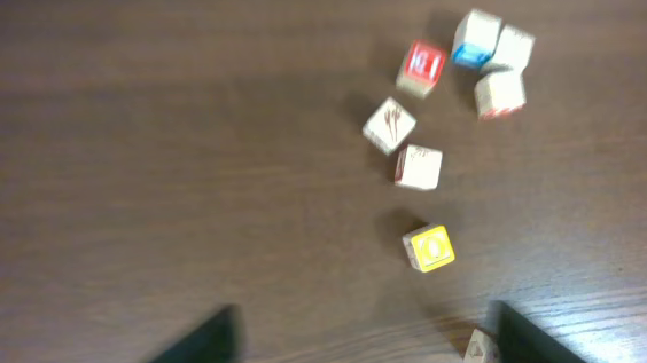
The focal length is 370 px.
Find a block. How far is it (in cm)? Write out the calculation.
Position in the image: (388, 127)
Opposite edges: (375, 113), (404, 139)
Size in pixels = √((404 − 375)² + (139 − 113)²) = 39 px
True size ≈ 3.2 cm
Depth = focal length × true size / size in pixels = 370 × 3.2 / 39 = 30.4 cm
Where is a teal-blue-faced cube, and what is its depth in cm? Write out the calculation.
Position in the image: (477, 31)
Opposite edges: (455, 33), (496, 44)
Size in pixels = √((496 − 455)² + (44 − 33)²) = 42 px
True size ≈ 3.7 cm
Depth = focal length × true size / size in pixels = 370 × 3.7 / 42 = 32.6 cm
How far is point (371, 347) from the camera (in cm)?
31.9
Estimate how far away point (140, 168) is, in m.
0.300
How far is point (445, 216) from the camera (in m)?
0.339
